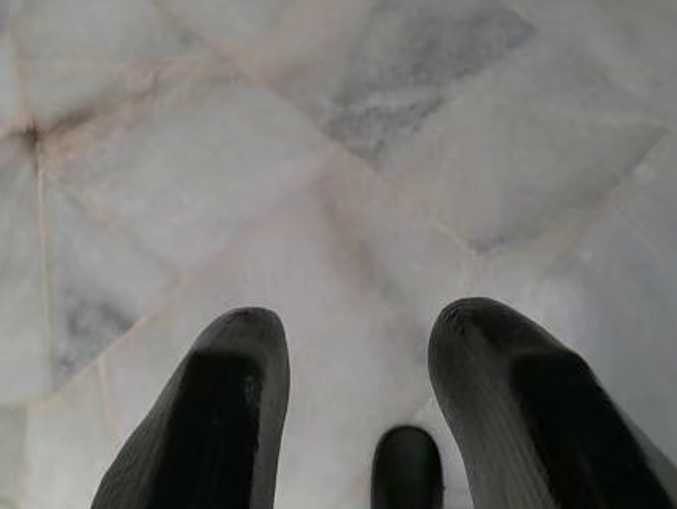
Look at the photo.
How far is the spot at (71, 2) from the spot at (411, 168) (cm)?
48.7cm
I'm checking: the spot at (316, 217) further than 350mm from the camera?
Yep
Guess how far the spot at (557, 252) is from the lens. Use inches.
27.1in
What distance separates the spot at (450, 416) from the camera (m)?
0.094m
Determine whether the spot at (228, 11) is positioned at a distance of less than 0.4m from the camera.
Nope
